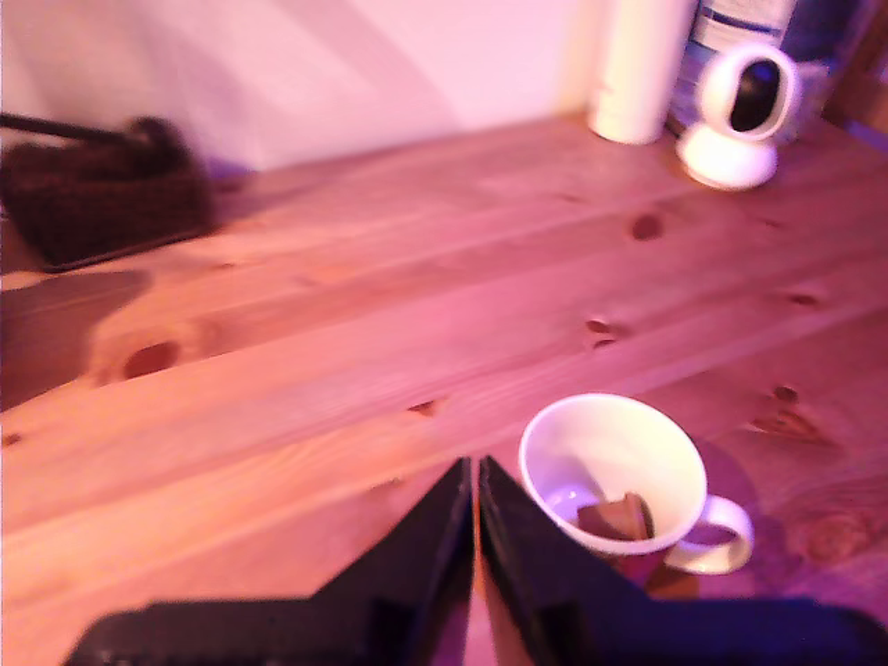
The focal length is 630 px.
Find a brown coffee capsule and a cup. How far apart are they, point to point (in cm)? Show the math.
Brown coffee capsule: at (625, 519), depth ~ 31.1 cm
Cup: at (597, 447), depth ~ 32.4 cm
Difference in the image plane ~ 3.5 cm
Depth difference = 32.4 - 31.1 = 1.3 cm
Total distance = sqrt(difference in the image plane**2 + depth difference**2) = sqrt(3.5**2 + 1.3**2) = 3.7 cm
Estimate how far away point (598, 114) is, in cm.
66.2
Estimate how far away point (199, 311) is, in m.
0.471
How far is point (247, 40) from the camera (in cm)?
53.2
